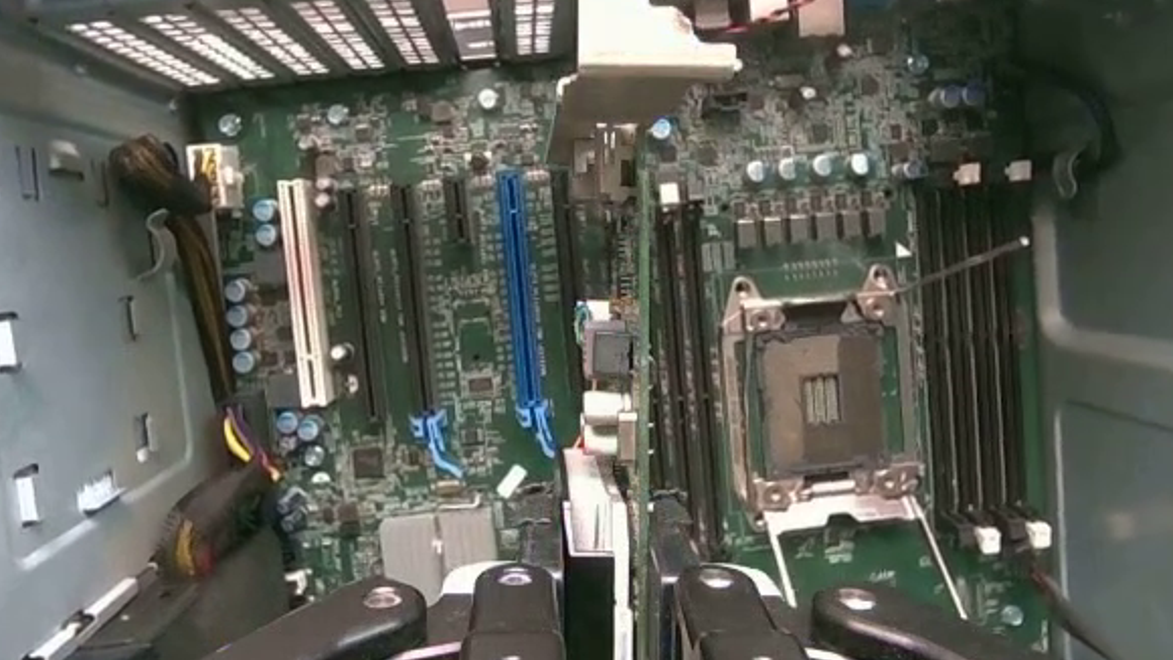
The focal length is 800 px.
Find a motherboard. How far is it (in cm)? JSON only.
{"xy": [801, 286], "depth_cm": 31.7}
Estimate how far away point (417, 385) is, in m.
0.312
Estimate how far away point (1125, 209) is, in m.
0.275
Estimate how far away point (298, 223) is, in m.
0.297
